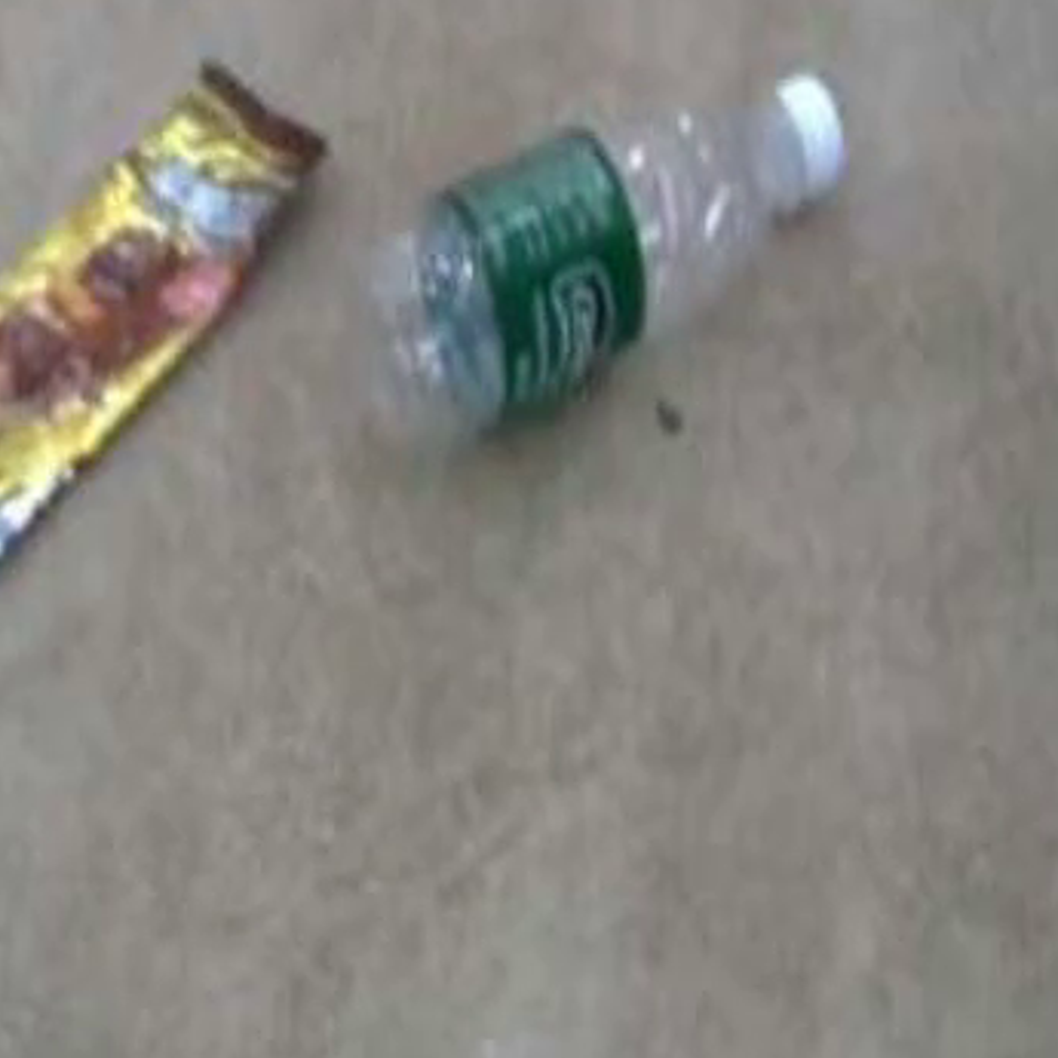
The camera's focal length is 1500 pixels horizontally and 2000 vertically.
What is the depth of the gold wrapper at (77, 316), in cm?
55.4
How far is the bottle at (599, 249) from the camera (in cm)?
51.0
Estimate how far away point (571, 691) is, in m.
0.45
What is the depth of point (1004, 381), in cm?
49.0
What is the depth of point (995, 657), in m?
0.44
